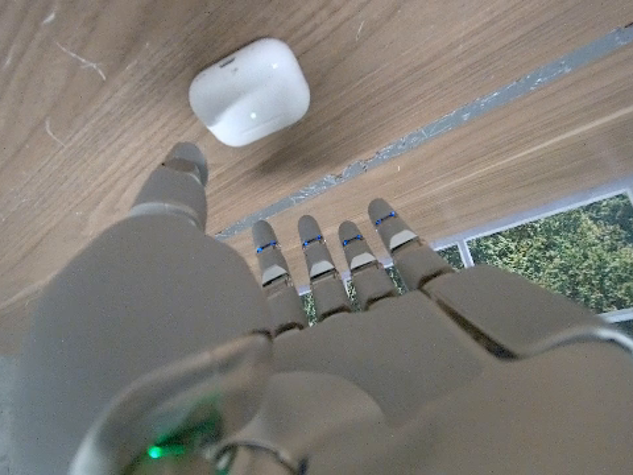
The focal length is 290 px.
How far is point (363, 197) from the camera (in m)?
0.292
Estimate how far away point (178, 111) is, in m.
0.169
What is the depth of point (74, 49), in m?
0.131
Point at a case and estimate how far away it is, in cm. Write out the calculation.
Location: (249, 90)
Endpoints: (200, 119), (301, 69)
Apparent span = √((301 - 200)² + (119 - 69)²) = 113 px
Real span ≈ 5.6 cm
Depth = focal length · real span / apparent span = 290 · 5.6 / 113 = 14.4 cm
